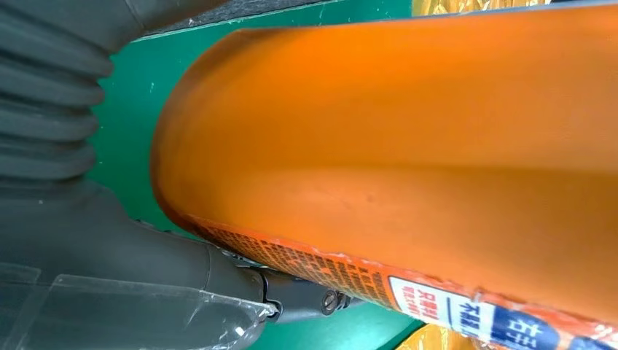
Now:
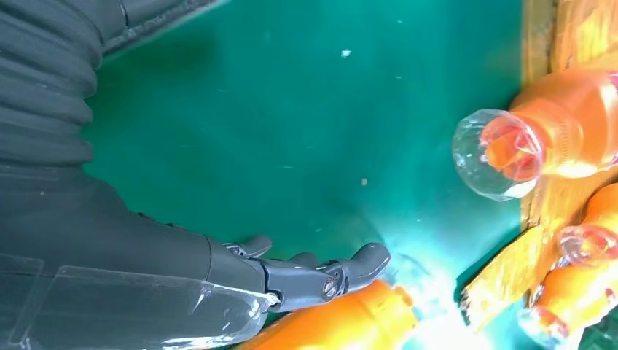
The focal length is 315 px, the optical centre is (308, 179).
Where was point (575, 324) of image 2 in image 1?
out of view
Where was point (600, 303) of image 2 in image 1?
out of view
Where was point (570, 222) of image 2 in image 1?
hidden
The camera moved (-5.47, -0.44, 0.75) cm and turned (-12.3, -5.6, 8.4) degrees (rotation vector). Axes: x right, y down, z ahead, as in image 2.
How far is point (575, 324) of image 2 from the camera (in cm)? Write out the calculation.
Match in image 1: out of view, so can't triangulate
Depth by eye ≈ 43.5 cm
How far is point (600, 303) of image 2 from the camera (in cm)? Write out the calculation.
Match in image 1: out of view, so can't triangulate
Depth by eye ≈ 43.4 cm
